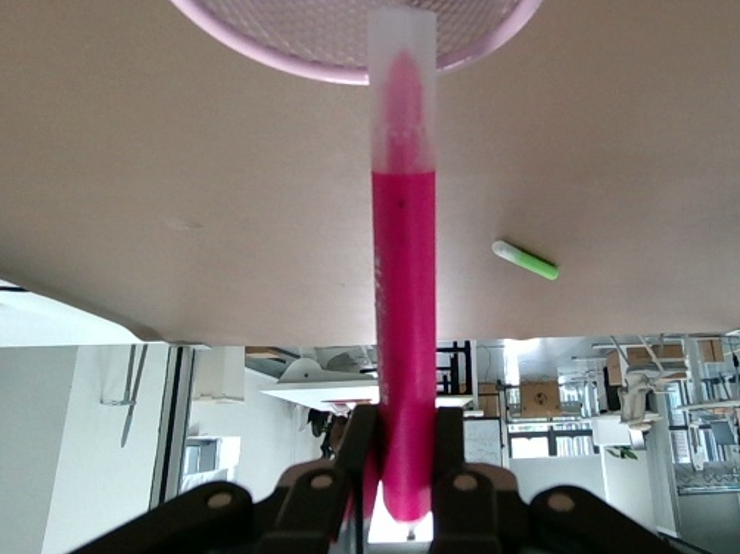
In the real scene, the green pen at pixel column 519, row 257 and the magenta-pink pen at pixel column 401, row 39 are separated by 508 mm, point to point.
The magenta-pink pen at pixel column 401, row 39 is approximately 14 mm in width.
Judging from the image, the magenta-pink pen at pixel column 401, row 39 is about 121 mm long.
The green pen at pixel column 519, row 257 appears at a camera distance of 612 mm.
